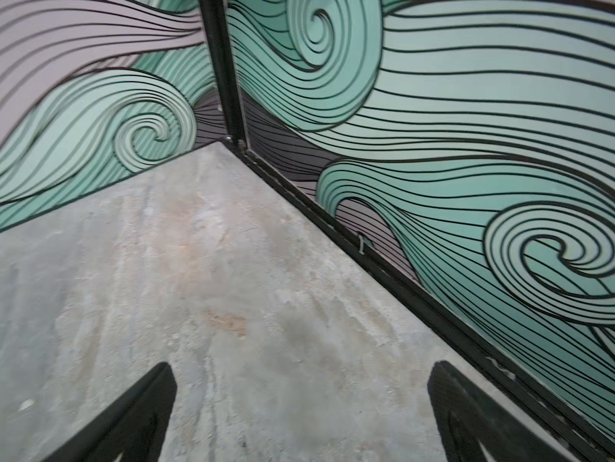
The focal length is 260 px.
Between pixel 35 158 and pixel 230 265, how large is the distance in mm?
339

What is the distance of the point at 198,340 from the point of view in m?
0.25

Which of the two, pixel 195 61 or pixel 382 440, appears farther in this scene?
pixel 195 61

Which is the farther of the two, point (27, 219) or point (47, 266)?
point (27, 219)

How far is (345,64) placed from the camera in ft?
0.95

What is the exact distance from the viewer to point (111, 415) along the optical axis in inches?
2.66

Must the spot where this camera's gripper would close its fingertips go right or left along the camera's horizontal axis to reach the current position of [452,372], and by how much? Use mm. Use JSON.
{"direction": "right", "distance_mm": 51}

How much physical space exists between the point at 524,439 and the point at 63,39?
21.12 inches

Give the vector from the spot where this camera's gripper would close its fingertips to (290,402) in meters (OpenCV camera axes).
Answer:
(-0.012, 0.087, 0.127)

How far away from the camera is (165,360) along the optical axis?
240 millimetres

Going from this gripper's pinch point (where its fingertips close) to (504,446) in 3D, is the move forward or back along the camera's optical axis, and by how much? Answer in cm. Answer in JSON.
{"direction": "back", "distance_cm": 3.0}

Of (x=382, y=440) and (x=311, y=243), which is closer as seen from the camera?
(x=382, y=440)

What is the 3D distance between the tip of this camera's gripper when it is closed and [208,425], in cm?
16.9

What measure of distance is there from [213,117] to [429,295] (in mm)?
471

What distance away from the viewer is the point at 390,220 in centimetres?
33.4

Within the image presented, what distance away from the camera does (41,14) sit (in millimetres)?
304

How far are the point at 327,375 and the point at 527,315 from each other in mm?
196

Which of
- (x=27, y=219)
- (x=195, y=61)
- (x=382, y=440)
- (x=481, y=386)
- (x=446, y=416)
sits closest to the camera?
(x=446, y=416)

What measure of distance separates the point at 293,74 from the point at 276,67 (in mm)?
39

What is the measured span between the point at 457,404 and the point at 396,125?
249mm

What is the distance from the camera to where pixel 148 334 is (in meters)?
0.26

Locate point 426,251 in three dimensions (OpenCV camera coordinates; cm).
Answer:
(13.9, 2.2, 31.2)

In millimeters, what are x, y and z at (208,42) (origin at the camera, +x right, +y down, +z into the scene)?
(-167, -296, 428)

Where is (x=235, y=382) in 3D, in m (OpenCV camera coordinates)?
(-0.065, 0.126, 0.230)

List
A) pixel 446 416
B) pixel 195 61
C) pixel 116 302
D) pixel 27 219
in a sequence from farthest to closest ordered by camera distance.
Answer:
pixel 195 61 > pixel 27 219 > pixel 116 302 > pixel 446 416

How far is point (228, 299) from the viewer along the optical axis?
0.28m

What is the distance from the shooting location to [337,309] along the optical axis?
10.97 inches
